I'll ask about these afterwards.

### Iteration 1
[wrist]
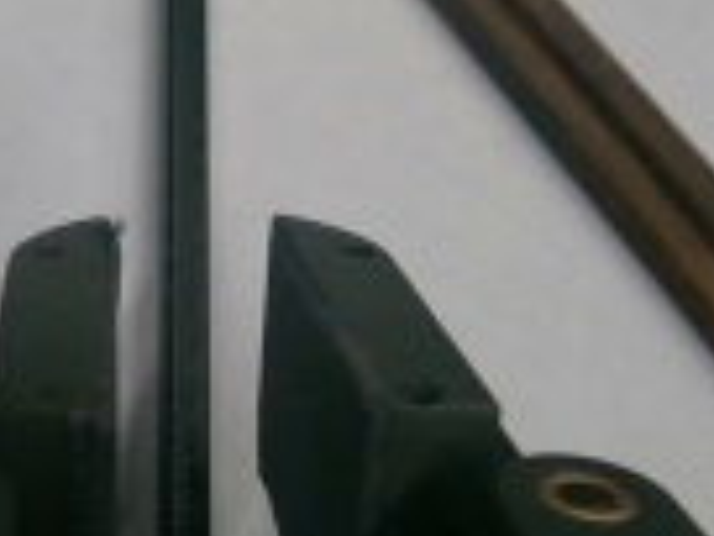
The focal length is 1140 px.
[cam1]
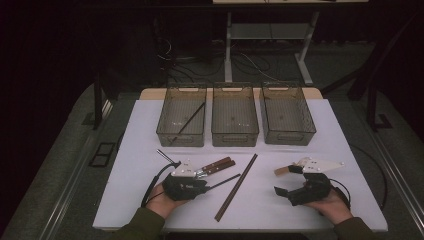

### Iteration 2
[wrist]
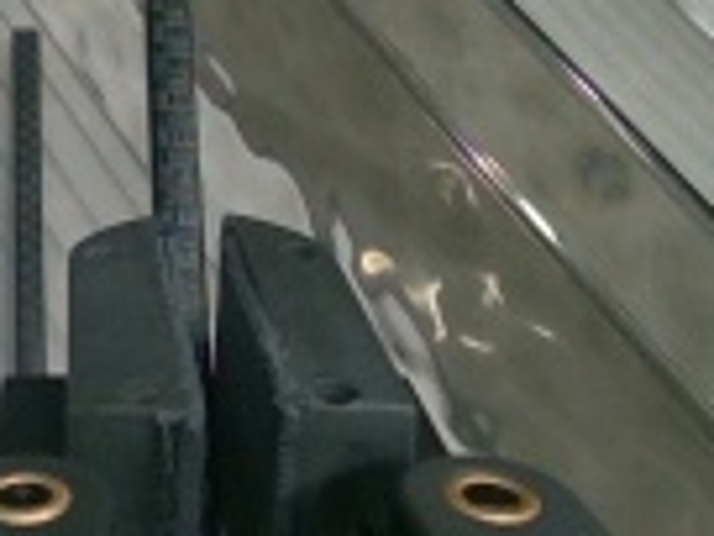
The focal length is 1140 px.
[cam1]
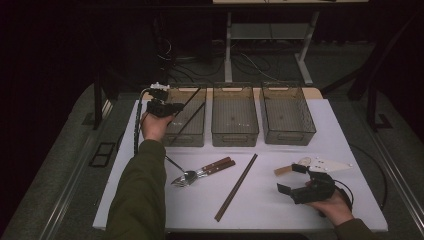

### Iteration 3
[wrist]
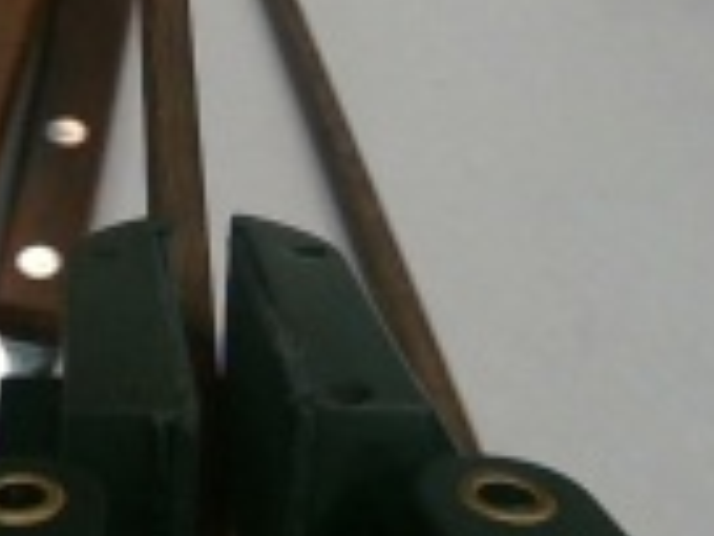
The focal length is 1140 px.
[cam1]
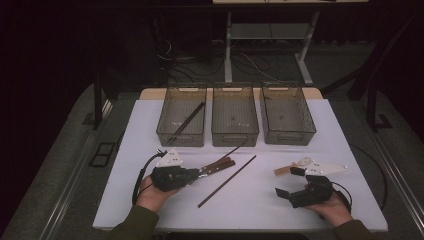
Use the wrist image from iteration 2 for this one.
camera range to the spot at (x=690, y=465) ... 16.8 centimetres
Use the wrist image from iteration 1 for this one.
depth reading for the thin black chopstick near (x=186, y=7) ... 14.9 centimetres
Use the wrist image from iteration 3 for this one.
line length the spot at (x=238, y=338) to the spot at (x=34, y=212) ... 9.0 centimetres
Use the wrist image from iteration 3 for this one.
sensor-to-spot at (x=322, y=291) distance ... 9.4 centimetres
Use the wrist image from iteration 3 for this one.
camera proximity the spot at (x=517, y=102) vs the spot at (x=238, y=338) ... The spot at (x=238, y=338)
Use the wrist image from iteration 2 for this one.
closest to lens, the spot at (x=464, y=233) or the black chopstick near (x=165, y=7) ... The black chopstick near (x=165, y=7)
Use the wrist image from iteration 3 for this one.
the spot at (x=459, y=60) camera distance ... 23.6 centimetres
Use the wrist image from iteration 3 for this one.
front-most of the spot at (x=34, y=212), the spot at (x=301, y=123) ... The spot at (x=34, y=212)
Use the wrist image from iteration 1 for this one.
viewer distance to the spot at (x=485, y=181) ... 15.4 centimetres
